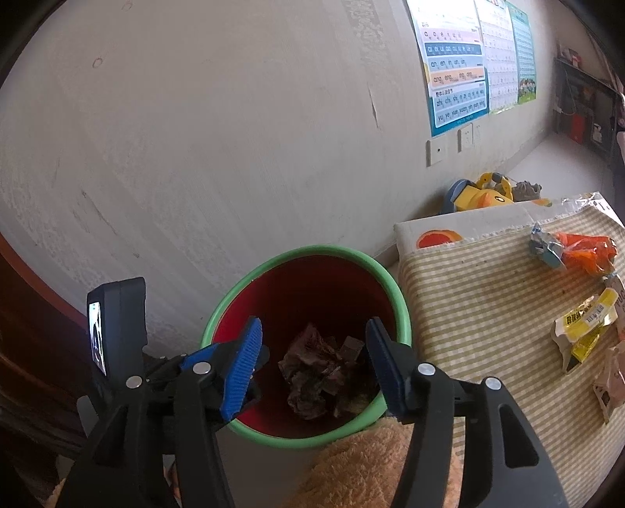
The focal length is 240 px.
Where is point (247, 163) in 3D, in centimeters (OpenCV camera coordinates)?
(-12.2, -18.6, 40.9)

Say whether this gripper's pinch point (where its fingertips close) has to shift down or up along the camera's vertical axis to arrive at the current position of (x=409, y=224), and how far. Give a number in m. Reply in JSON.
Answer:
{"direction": "up", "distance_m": 0.093}

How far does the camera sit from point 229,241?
497mm

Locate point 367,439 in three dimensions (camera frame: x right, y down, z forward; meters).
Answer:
(0.041, 0.132, 0.143)

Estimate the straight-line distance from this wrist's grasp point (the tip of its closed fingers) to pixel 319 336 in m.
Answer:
0.28

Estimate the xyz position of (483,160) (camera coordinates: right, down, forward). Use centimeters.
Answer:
(71.1, -43.0, 74.7)

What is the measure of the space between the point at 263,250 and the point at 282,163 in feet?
0.68

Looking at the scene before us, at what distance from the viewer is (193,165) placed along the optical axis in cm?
36.2

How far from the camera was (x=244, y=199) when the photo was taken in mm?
454

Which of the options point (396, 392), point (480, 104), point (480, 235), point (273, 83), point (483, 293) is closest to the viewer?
point (396, 392)

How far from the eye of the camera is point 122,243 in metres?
0.37

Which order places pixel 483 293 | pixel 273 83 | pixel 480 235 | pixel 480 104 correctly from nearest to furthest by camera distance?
pixel 483 293 → pixel 480 235 → pixel 273 83 → pixel 480 104

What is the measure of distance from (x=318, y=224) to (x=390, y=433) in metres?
0.50

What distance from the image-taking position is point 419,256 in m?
0.28

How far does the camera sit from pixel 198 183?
1.270ft

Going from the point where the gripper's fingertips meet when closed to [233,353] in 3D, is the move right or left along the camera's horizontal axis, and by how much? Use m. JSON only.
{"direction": "left", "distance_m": 0.032}

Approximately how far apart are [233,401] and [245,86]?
1.416 ft

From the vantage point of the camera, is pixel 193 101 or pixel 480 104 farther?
pixel 480 104

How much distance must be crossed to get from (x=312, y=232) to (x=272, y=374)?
13.58 inches

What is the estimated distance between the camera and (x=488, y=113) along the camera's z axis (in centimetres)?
60.0

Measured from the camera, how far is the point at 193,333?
0.61m

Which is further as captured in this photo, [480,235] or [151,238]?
[151,238]

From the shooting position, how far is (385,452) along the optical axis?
122 mm

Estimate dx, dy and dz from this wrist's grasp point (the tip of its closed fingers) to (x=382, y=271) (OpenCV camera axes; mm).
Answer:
(72, -28, 118)

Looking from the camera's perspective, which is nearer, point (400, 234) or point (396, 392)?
point (396, 392)

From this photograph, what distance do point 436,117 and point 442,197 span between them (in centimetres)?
31.5

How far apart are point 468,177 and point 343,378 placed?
0.88 m
